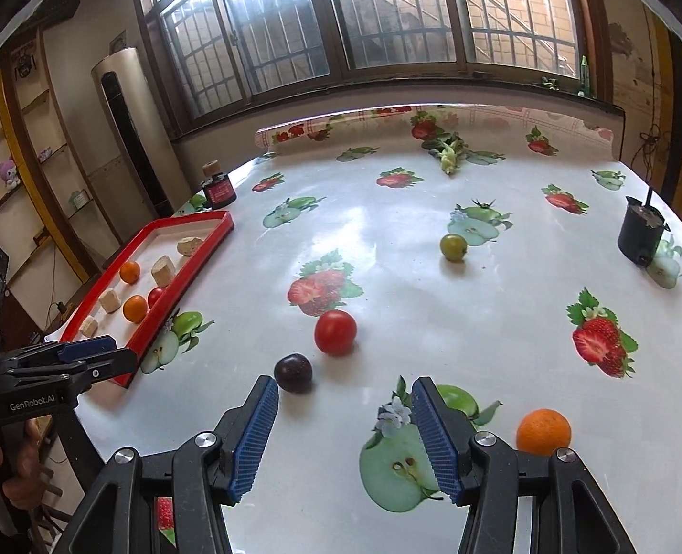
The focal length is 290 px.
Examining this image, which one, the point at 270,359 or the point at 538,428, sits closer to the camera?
the point at 538,428

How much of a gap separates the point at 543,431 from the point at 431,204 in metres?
0.307

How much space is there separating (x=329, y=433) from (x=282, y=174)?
546 mm

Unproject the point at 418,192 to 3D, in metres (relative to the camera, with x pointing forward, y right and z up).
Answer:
(0.401, 0.110, 0.122)

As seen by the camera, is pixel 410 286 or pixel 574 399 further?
pixel 410 286

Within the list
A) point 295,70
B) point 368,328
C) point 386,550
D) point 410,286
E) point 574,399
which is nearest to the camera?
point 386,550

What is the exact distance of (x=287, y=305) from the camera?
0.905 ft

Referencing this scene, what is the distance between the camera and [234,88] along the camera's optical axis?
5.478 ft

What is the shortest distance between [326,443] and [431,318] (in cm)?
12.6

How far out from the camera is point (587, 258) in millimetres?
238

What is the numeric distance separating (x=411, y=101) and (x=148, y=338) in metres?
1.398

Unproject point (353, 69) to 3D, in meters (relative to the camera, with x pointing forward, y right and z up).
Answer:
(1.279, 0.063, 1.110)

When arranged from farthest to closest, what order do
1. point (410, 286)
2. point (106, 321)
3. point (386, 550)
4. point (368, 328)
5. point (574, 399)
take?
point (106, 321)
point (410, 286)
point (368, 328)
point (574, 399)
point (386, 550)

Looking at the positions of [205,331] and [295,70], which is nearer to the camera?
[205,331]

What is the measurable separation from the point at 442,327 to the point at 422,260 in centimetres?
8.8

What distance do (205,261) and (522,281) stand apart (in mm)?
383

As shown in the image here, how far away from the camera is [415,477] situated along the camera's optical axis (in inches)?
5.48

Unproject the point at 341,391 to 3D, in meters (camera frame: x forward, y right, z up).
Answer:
(0.196, 0.000, -0.080)

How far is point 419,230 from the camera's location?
0.326m

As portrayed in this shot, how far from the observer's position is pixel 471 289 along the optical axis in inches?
9.57

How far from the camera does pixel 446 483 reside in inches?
2.62

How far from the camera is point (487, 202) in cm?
35.1

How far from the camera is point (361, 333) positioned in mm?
233
